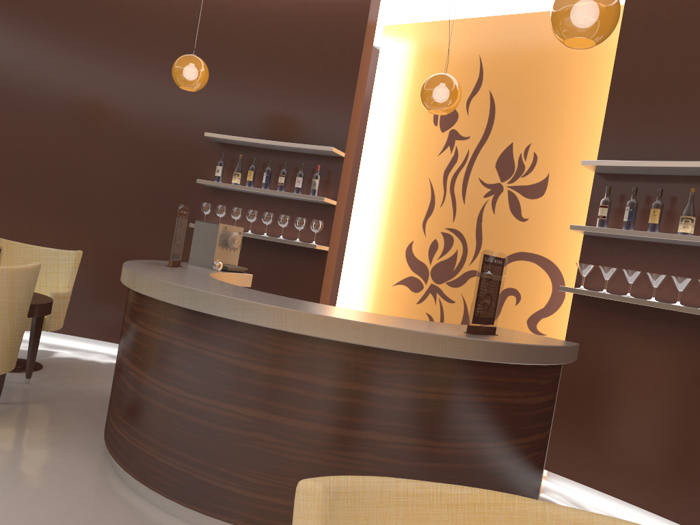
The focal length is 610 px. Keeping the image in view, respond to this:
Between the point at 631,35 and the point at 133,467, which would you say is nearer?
the point at 133,467

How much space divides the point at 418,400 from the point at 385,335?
1.17 feet

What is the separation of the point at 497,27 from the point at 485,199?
1.61 metres

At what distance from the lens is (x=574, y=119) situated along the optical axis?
16.9 ft

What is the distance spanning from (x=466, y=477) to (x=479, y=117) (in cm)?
373

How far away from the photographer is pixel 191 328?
289 cm

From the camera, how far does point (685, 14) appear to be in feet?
13.1

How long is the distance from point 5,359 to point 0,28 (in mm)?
4027

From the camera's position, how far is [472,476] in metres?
2.86

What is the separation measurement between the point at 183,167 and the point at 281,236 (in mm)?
1300

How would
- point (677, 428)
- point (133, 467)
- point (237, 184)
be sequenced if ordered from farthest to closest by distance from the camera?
point (237, 184) > point (677, 428) > point (133, 467)

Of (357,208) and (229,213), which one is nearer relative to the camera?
(229,213)

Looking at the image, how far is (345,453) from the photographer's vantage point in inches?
106

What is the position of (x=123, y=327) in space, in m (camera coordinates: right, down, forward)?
(-1.30, 0.37, 3.48)

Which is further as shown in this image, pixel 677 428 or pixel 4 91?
pixel 4 91

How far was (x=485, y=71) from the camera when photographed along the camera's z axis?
5.66m

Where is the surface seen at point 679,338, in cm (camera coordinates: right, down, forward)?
(207, 47, 380)

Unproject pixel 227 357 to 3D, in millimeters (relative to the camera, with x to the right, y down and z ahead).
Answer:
(-559, 437, 2778)

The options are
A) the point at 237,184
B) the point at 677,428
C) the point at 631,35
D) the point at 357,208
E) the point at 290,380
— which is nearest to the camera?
the point at 290,380

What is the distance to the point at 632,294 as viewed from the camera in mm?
4038

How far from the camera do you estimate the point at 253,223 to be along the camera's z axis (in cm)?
583

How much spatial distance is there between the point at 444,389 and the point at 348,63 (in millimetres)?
3724

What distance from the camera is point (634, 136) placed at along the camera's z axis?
4142 mm
